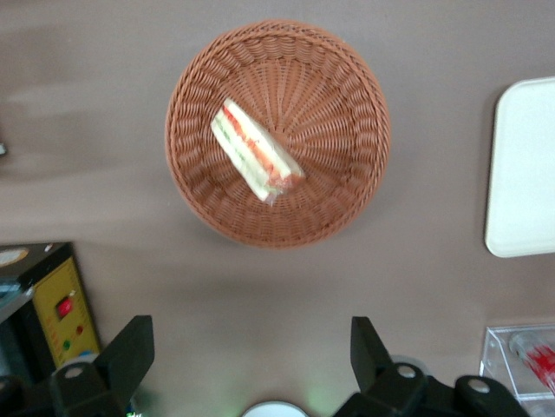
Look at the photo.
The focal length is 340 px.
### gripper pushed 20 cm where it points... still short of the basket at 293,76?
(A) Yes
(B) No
(A) Yes

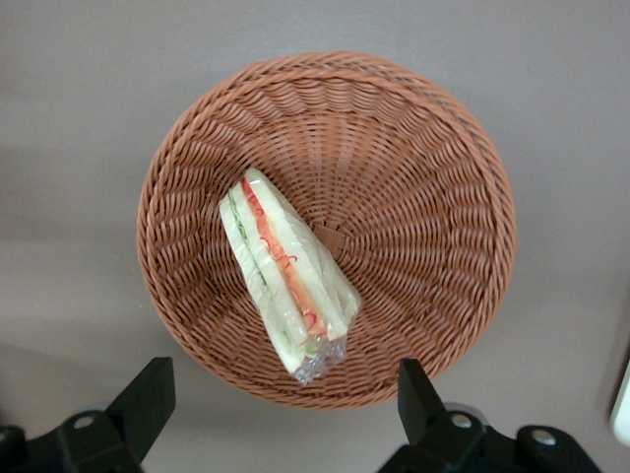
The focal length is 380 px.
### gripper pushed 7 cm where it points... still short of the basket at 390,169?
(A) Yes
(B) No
(A) Yes

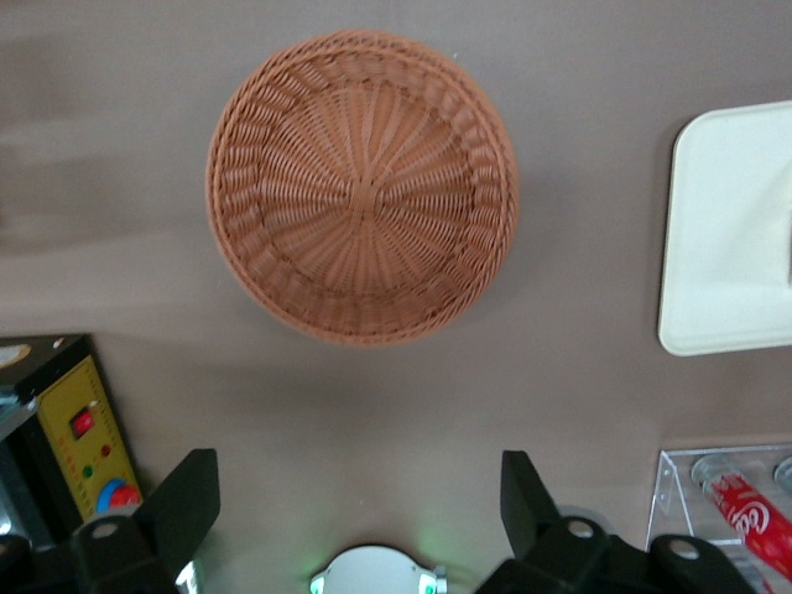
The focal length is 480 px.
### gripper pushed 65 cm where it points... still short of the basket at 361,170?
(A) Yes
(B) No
(B) No

